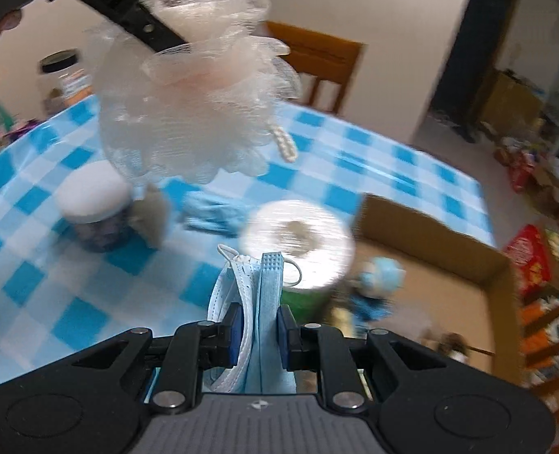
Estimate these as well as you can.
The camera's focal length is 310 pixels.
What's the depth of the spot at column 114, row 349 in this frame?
Somewhere near 7.8 cm.
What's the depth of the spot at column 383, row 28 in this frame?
Somewhere near 155.5 cm.
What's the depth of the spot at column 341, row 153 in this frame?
Somewhere near 55.0 cm.
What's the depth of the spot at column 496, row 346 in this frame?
Somewhere near 29.6 cm.
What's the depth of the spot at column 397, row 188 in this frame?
Somewhere near 51.3 cm.
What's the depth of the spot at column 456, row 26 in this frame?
Somewhere near 135.9 cm.
